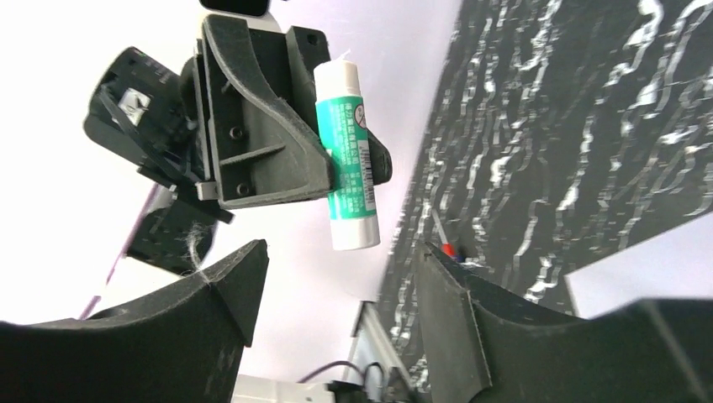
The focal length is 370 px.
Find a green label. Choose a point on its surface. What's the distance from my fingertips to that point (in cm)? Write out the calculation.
Where the fingertips would meet: pixel (337, 248), depth ≈ 14.9 cm
Green label: pixel (340, 111), depth ≈ 13.7 cm
Ahead = object depth - fingertip depth = 13.7 - 14.9 = -1.2 cm
Right of the fingertips ≈ 0.1 cm
Down from the fingertips ≈ -5.3 cm
Total distance = √(ahead² + right² + down²) = √((-1.2)² + 0.1² + (-5.3)²) = 5.4 cm
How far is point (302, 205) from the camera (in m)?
0.746
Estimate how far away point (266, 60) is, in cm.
20.6
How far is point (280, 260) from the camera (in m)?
0.763
